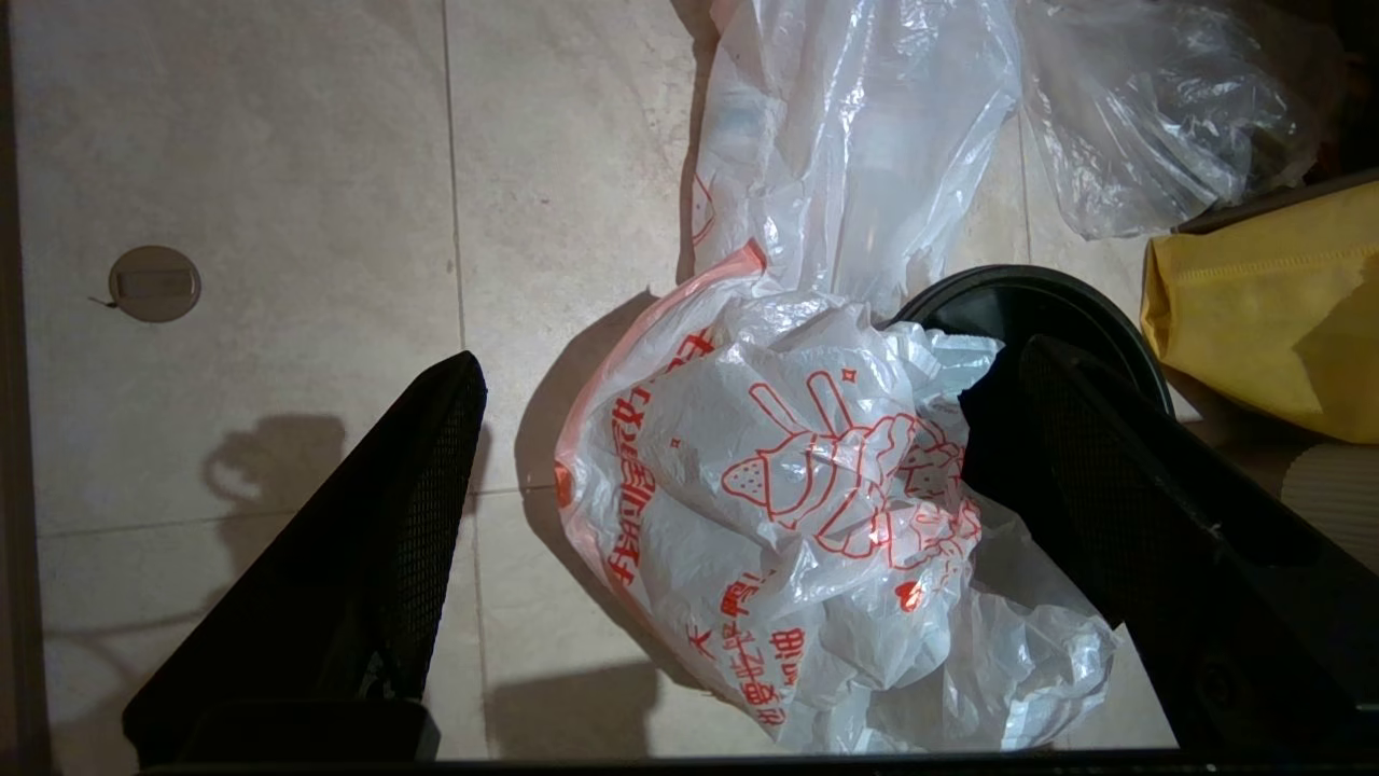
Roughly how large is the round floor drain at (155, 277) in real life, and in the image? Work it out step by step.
True size: about 5.9 cm
Opposite edges: (148, 322), (161, 245)
Apparent size = sqrt((161 - 148)^2 + (322 - 245)^2) = 78 px
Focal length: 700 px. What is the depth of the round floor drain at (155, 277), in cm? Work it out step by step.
Distance = focal length * true size / apparent size = 700 * 5.9 / 78 = 52.9 cm
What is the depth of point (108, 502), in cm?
51.3
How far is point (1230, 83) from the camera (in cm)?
71.7
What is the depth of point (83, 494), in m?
0.51
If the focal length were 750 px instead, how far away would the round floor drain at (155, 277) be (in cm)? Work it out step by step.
Distance = focal length * true size / apparent size = 750 * 5.9 / 78 = 56.7 cm
